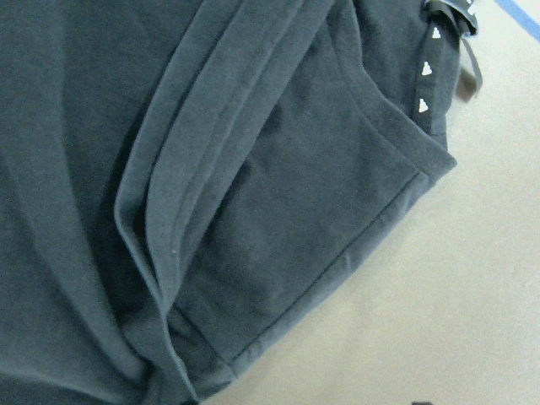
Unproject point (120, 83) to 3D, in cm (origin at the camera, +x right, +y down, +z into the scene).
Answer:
(-6.1, -4.8, 15.8)

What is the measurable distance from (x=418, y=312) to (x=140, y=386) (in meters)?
0.135

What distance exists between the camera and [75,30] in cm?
15.3

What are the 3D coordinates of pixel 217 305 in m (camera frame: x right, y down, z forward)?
(-0.022, 0.043, 0.163)

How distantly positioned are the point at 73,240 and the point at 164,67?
0.079 m

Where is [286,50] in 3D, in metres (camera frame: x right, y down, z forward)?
(0.007, -0.068, 0.175)

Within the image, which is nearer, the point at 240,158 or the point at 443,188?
the point at 240,158

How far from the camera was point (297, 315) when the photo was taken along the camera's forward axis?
0.173 m

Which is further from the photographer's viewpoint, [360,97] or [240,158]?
[360,97]

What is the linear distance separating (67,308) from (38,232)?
0.029m

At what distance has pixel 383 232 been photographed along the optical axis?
18.7 centimetres

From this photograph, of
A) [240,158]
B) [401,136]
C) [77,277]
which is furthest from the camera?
[401,136]

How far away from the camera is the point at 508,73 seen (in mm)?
231

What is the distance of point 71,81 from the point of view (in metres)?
0.152

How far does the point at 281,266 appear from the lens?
0.172 meters

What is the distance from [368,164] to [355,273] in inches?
2.10

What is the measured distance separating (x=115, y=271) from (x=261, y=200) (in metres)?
0.066

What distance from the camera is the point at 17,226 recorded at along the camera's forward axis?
0.134 metres

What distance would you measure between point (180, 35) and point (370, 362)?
0.570 feet

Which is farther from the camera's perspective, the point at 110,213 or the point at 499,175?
the point at 499,175

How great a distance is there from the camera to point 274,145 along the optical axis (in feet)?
0.583

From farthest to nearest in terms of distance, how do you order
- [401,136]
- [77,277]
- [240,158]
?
[401,136] → [240,158] → [77,277]

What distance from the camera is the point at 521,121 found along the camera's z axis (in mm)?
230
